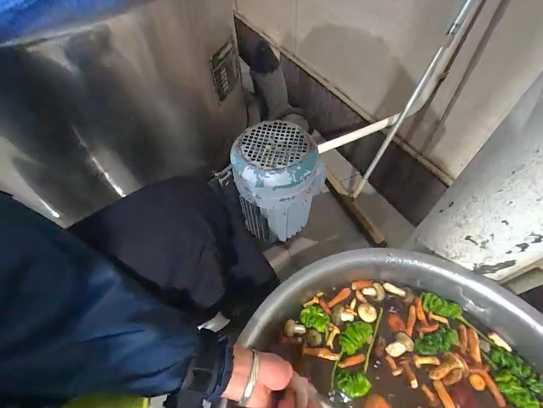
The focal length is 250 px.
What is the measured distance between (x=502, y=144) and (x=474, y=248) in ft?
0.56

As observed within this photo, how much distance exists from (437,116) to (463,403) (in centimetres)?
79.4

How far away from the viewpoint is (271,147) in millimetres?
457

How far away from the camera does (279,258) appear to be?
803 millimetres

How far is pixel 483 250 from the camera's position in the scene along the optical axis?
1.268 ft

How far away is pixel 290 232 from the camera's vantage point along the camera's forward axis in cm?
59.0

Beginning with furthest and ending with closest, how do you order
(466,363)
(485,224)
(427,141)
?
(427,141) > (466,363) > (485,224)

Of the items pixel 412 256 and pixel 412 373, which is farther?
pixel 412 256

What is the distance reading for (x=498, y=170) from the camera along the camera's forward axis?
1.057ft

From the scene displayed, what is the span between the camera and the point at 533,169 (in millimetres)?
285

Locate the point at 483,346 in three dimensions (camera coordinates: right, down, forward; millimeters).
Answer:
(350, 235, 408)

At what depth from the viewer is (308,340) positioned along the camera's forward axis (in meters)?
0.43

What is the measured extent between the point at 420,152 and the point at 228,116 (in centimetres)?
73.7

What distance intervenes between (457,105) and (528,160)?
0.61 m

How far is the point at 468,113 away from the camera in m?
0.77

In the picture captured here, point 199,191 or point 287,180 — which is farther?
point 199,191

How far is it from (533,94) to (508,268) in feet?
0.88

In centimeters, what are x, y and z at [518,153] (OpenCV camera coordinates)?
(29.3, -6.0, 29.3)

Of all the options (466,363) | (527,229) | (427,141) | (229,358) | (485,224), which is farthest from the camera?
(427,141)

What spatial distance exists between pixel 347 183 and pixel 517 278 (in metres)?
0.61

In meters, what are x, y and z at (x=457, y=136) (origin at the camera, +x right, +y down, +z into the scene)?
(0.611, -0.222, 0.813)

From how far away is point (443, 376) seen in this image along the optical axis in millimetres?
386

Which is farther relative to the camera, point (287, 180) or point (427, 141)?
point (427, 141)
